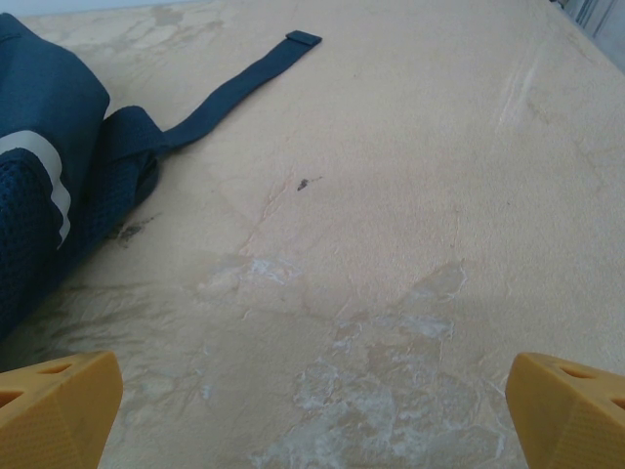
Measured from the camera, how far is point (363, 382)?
0.477 ft

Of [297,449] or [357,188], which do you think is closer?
[297,449]

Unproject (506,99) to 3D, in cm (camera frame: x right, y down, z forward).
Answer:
(12.5, -8.7, 24.7)

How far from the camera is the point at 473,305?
162 mm

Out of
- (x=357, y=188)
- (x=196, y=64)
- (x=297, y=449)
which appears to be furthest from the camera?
(x=196, y=64)

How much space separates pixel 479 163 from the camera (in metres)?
0.212

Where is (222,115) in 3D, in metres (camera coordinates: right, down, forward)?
(-0.061, -0.077, 0.250)

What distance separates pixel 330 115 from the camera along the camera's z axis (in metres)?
0.245

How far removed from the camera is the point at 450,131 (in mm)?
230

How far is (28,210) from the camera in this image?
0.433 feet

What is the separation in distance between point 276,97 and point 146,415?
20.5 cm

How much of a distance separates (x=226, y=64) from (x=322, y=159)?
133mm

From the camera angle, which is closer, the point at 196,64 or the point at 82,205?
the point at 82,205

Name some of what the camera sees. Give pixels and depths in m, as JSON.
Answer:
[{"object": "loose strap", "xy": [235, 88], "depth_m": 0.267}]

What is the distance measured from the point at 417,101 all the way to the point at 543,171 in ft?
0.294

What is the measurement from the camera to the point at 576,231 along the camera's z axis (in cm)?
18.2

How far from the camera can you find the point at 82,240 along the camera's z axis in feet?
0.575

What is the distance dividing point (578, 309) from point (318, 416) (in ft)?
0.382
